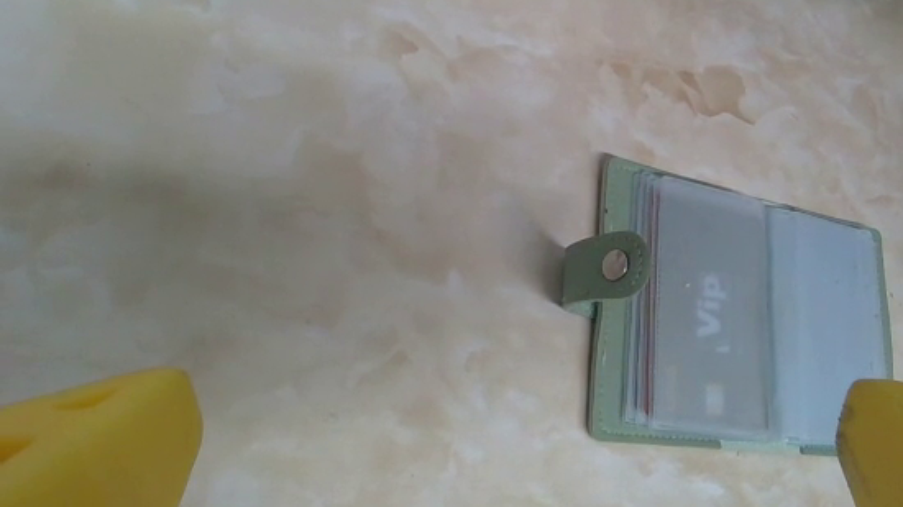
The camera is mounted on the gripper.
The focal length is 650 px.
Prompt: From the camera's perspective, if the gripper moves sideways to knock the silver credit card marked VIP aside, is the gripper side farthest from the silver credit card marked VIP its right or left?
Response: left

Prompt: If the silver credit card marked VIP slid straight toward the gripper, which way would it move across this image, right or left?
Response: left

